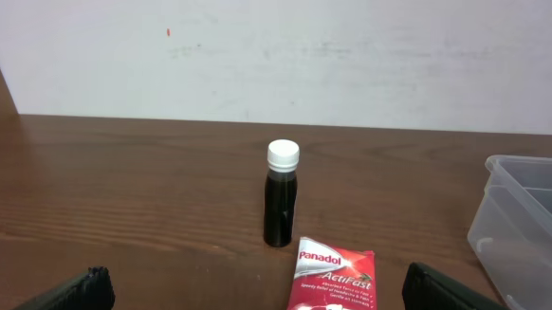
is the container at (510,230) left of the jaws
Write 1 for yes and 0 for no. 0
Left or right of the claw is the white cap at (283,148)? Right
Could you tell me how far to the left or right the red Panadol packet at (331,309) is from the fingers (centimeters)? Right by 6.2 cm
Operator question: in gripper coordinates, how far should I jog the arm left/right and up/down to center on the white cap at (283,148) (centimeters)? Right by 3.0 cm, then down by 3.5 cm
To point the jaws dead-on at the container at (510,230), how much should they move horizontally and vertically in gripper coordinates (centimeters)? Right by 22.9 cm, then down by 9.3 cm
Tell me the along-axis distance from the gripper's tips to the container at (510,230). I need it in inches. 5.8 in
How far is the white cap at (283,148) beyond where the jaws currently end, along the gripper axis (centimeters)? 19.6 cm
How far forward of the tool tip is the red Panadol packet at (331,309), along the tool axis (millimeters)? 92 mm
